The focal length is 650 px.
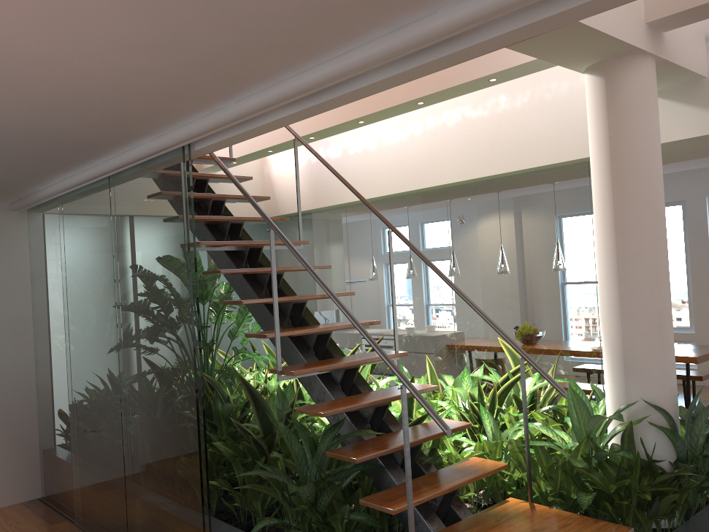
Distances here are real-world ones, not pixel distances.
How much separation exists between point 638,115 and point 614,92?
0.16 meters

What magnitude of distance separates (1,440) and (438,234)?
3751 mm

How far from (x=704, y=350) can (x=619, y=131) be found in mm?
4036

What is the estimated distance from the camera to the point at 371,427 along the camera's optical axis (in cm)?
322

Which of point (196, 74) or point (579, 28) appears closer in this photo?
point (196, 74)

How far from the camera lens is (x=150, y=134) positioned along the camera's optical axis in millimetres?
3135

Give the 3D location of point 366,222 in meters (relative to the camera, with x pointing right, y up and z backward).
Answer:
(0.10, 0.39, -5.81)

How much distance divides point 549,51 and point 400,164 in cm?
237

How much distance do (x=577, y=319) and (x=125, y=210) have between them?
2941 mm

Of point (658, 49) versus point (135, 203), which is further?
point (135, 203)

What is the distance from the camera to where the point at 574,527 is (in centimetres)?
263

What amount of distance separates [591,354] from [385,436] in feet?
6.22

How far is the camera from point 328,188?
5.95m

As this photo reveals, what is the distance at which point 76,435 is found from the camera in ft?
14.4

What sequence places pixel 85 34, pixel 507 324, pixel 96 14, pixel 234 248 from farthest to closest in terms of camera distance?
pixel 507 324, pixel 234 248, pixel 85 34, pixel 96 14

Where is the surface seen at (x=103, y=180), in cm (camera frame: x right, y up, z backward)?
(-152, 52, -391)

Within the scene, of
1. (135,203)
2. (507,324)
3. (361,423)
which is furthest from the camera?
(507,324)

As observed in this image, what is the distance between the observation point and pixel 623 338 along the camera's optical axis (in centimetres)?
310

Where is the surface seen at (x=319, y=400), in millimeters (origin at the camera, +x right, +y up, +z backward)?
(-175, -673, -3233)

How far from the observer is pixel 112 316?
387 cm

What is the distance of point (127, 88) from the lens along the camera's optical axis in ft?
7.87

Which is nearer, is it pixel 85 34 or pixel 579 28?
pixel 85 34

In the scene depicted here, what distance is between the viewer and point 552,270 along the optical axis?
445 cm
